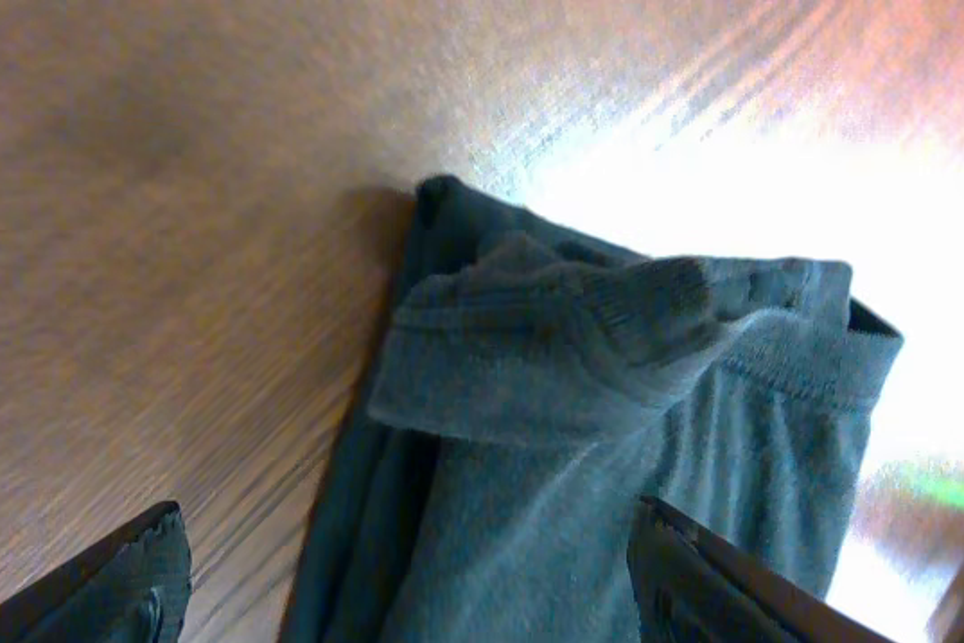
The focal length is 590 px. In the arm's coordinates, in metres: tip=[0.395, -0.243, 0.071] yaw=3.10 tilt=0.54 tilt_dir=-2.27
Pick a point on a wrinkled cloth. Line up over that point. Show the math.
Wrinkled cloth: at (596, 376)
Where the gripper would land: (313, 428)
Error right in the image: about 0.048 m
Error up in the image: about 0.023 m
Image right, in the arm's axes = (cos(yaw), sin(yaw)) = (cos(3.10), sin(3.10)) = (-0.999, 0.042)
Image up, in the arm's axes = (-sin(yaw), cos(yaw)) = (-0.042, -0.999)
Move = error right * image right + error up * image up = 0.048 * (-0.999, 0.042) + 0.023 * (-0.042, -0.999) = (-0.049, -0.021) m
Target = tip + move = (0.395, -0.243) + (-0.049, -0.021) = (0.346, -0.264) m
Length of the move = sqrt((-0.049)^2 + (-0.021)^2) = 0.053 m
Lined up before the move (within 0.02 m)? 0.053 >= 0.02, so no
